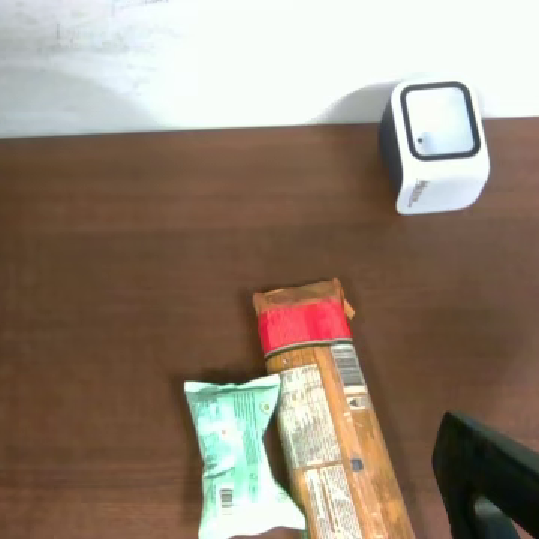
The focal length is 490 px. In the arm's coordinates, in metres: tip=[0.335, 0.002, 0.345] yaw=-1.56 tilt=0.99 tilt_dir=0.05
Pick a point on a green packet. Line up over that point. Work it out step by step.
Green packet: at (249, 506)
Going straight down, the gripper lands at: (221, 527)
Gap right in the picture ≈ 0.022 m
Gap up in the picture ≈ 0.013 m
Picture right, in the arm's axes = (cos(yaw), sin(yaw)) = (cos(-1.56), sin(-1.56)) = (0.011, -1.000)
Picture up, in the arm's axes = (-sin(yaw), cos(yaw)) = (1.000, 0.011)
Move = gap right × picture right + gap up × picture up = 0.022 × (0.011, -1.000) + 0.013 × (1.000, 0.011) = (0.013, -0.022) m
Target = tip + move = (0.335, 0.002) + (0.013, -0.022) = (0.348, -0.020) m
Distance to move = √(0.013² + (-0.022)²) = 0.026 m
Already lined up (within 0.02 m)? 0.026 ≥ 0.02, so no
